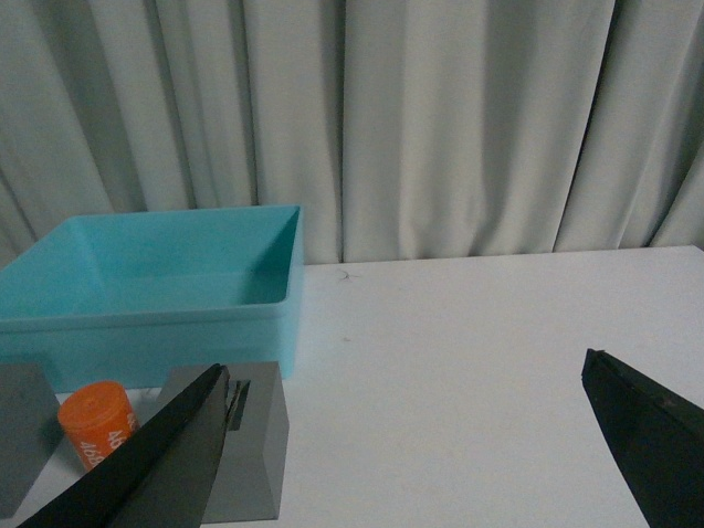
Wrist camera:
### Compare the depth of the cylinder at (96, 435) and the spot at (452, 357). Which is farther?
The spot at (452, 357).

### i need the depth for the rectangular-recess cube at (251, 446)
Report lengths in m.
Roughly 0.295m.

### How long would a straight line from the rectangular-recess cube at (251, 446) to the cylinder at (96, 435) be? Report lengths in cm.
Roughly 12.5cm.

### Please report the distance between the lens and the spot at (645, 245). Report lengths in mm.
Roughly 683mm.

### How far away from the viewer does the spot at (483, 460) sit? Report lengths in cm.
Roughly 37.3cm.

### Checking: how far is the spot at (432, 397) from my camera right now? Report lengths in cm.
Roughly 43.5cm.

